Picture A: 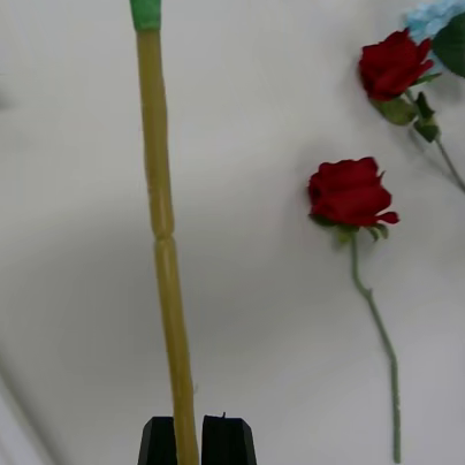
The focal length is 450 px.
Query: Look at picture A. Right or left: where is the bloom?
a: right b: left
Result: a
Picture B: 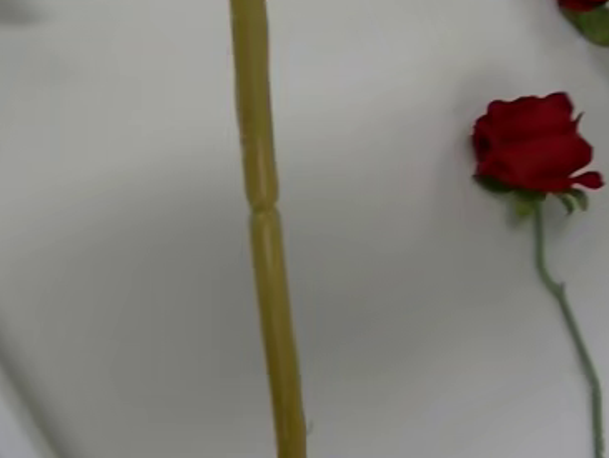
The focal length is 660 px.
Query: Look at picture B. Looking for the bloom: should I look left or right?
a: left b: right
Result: b
